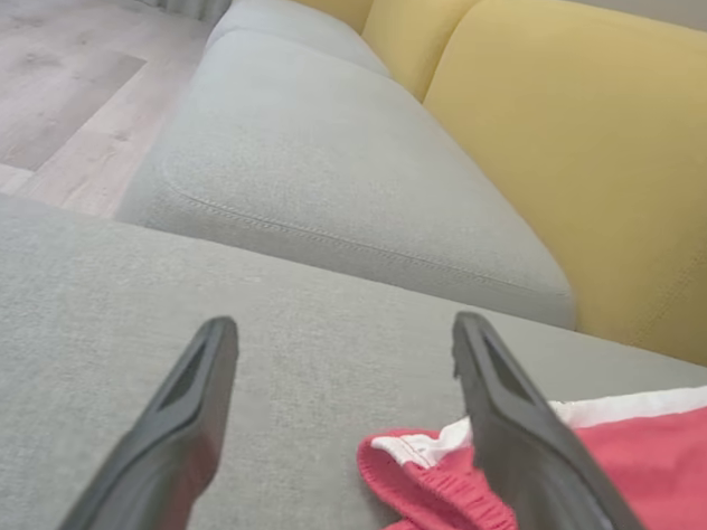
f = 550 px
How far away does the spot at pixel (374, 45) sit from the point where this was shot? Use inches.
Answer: Around 91.9 in.
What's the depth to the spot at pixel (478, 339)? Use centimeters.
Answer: Around 9.6 cm.
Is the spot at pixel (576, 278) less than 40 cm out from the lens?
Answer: No.
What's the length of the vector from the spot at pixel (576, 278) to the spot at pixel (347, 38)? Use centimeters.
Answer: Around 157.6 cm.
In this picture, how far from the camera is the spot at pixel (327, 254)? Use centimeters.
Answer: Around 58.6 cm.
